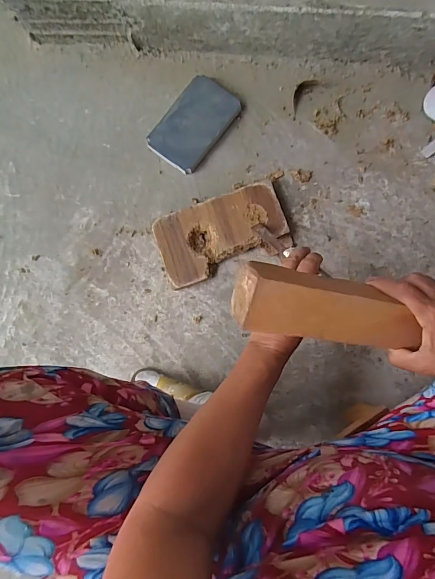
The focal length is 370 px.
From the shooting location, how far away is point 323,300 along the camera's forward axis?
342 mm

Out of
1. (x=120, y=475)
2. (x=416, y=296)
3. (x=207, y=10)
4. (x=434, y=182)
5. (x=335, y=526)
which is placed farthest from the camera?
(x=434, y=182)

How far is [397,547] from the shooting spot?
234 mm

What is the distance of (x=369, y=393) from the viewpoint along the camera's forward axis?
0.616 m

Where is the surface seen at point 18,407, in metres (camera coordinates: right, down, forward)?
(-0.159, 0.095, 0.298)

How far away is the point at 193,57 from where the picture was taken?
656mm

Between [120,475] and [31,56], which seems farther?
[31,56]

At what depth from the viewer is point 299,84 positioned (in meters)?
0.644

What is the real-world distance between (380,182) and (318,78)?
20.9cm

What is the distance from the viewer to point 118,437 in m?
0.329

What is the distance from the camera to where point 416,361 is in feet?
1.285

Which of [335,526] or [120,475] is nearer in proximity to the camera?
[335,526]

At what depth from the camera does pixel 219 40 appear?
613 millimetres

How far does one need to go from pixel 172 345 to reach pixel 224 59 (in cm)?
50.7

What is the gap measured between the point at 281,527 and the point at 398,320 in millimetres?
222

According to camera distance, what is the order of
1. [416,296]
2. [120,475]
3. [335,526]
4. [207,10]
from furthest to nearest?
[207,10] > [416,296] > [120,475] > [335,526]

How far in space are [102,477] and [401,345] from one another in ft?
1.051

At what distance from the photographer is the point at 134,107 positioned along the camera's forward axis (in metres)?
0.660

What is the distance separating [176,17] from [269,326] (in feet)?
1.706

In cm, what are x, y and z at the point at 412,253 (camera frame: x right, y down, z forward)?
(33.0, -6.1, 63.2)

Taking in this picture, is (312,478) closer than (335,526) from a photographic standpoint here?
No

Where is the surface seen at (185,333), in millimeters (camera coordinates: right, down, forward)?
(-54, 76, 635)

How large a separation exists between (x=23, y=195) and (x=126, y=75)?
0.278m
